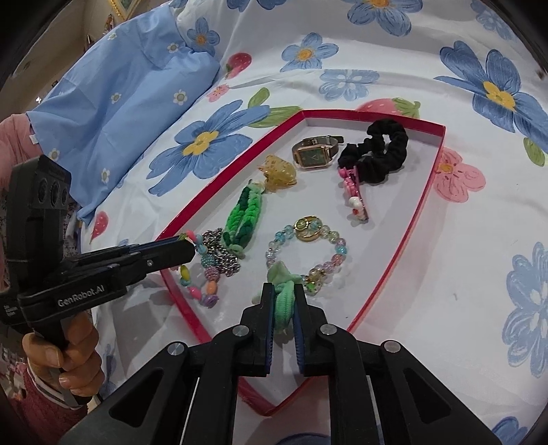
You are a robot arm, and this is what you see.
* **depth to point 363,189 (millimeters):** 179
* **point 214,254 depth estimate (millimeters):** 193
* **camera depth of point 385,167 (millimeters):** 166
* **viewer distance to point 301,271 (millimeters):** 155
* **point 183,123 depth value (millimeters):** 477
